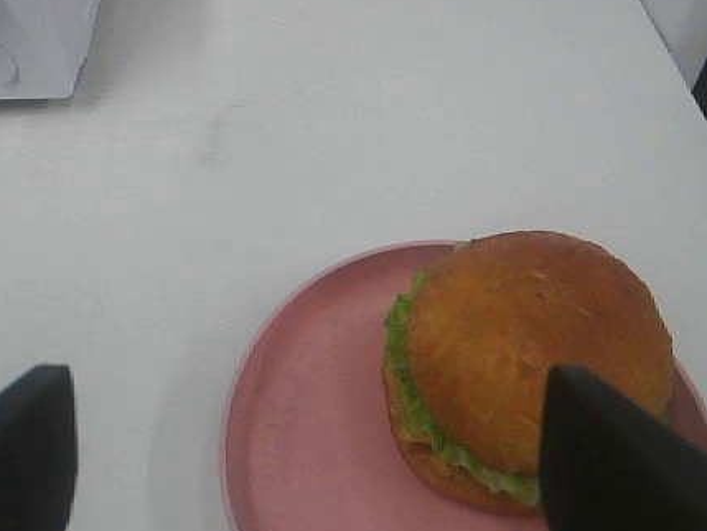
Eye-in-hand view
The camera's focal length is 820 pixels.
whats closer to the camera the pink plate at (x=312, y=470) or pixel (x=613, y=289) pixel (x=613, y=289)
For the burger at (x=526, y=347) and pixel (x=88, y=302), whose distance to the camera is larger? pixel (x=88, y=302)
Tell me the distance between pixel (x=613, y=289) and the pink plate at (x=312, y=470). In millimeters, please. 152 millimetres
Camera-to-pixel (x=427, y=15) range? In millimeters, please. 594 millimetres
